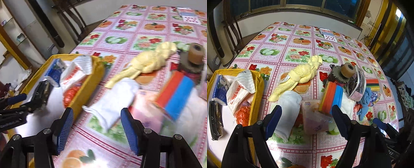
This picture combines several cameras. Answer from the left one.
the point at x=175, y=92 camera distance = 15.4 centimeters
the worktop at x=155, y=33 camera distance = 33.1 centimeters
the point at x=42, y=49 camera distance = 185.3 centimeters
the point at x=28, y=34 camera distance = 151.4 centimeters
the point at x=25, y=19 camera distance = 137.2 centimeters
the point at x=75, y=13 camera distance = 131.5 centimeters
